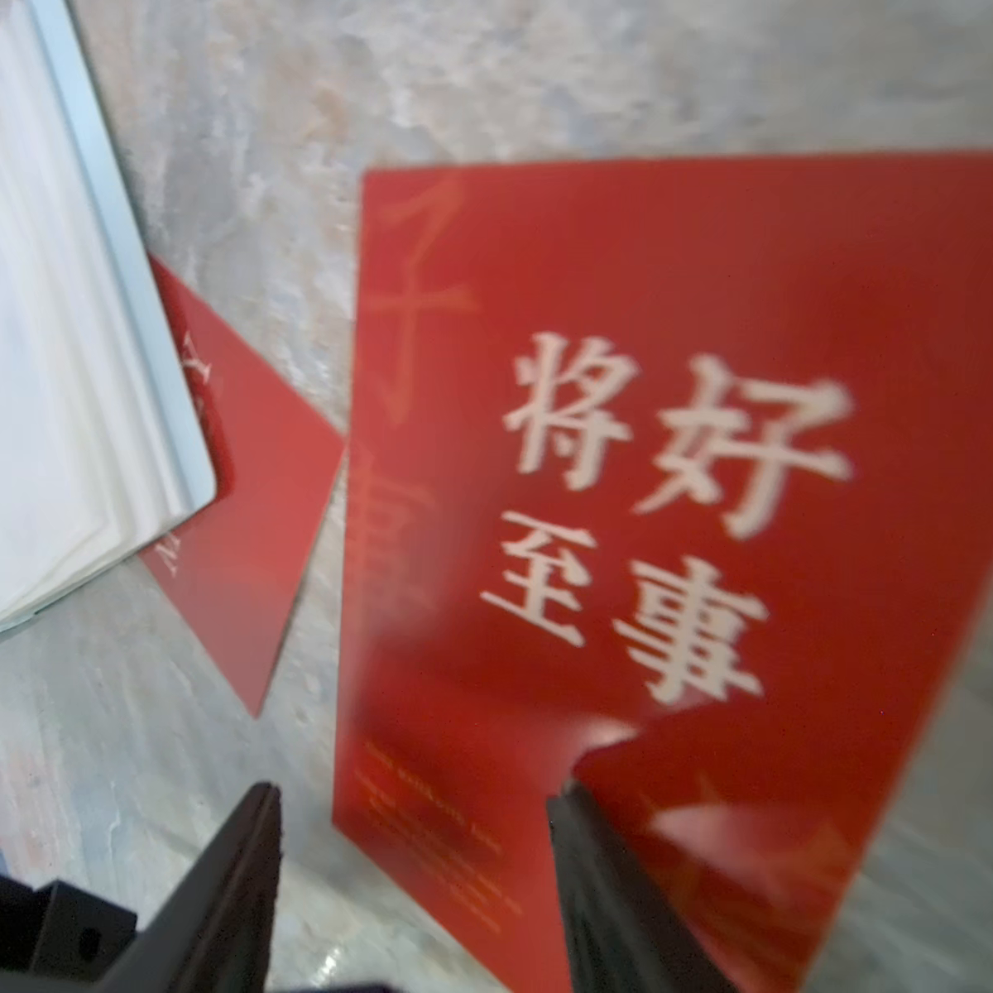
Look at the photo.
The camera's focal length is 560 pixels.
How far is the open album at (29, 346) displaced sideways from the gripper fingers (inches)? In the left-right direction, the open album at (29, 346) is displaced from the claw by 5.5in left.
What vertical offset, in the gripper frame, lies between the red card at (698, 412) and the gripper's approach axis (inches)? In the tool frame, the up-or-down offset from the tool line to the red card at (698, 412) is 2.5in up.
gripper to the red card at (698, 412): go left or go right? The lateral correction needed for the red card at (698, 412) is to the right.
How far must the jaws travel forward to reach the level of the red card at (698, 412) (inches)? Projected onto the approach axis, the distance from the fingertips to the red card at (698, 412) comes to 0.3in.
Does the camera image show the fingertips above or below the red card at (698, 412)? The fingertips appear below the red card at (698, 412) in the camera image.
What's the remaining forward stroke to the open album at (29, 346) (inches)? The approach-axis offset between the TCP and the open album at (29, 346) is 5.1in.
